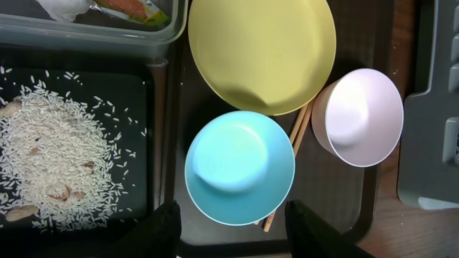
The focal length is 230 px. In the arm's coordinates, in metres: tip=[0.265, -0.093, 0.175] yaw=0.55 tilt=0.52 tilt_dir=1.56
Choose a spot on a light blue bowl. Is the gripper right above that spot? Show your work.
Light blue bowl: at (239, 164)
Going straight down, the gripper lands at: (187, 159)
Error right in the picture ≈ 0.067 m
Error up in the picture ≈ -0.013 m
Picture right, in the arm's axes = (cos(yaw), sin(yaw)) = (cos(0.55), sin(0.55)) = (0.853, 0.523)
Picture up, in the arm's axes = (-sin(yaw), cos(yaw)) = (-0.523, 0.853)
Move = error right × picture right + error up × picture up = 0.067 × (0.853, 0.523) + (-0.013) × (-0.523, 0.853) = (0.064, 0.024) m
New position = tip + move = (0.265, -0.093) + (0.064, 0.024) = (0.329, -0.069) m
Length of the move = √(0.064² + 0.024²) = 0.068 m
Lined up (within 0.02 m)? 0.068 ≥ 0.02, so no
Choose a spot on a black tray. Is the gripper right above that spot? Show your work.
Black tray: at (335, 186)
Going straight down, the gripper lands at: (187, 159)
Error right in the picture ≈ 0.210 m
Error up in the picture ≈ -0.051 m
Picture right, in the arm's axes = (cos(yaw), sin(yaw)) = (cos(0.55), sin(0.55)) = (0.853, 0.523)
Picture up, in the arm's axes = (-sin(yaw), cos(yaw)) = (-0.523, 0.853)
Move = error right × picture right + error up × picture up = 0.210 × (0.853, 0.523) + (-0.051) × (-0.523, 0.853) = (0.206, 0.066) m
New position = tip + move = (0.265, -0.093) + (0.206, 0.066) = (0.471, -0.027) m
Length of the move = √(0.206² + 0.066²) = 0.216 m
Lined up (within 0.02 m)? 0.216 ≥ 0.02, so no
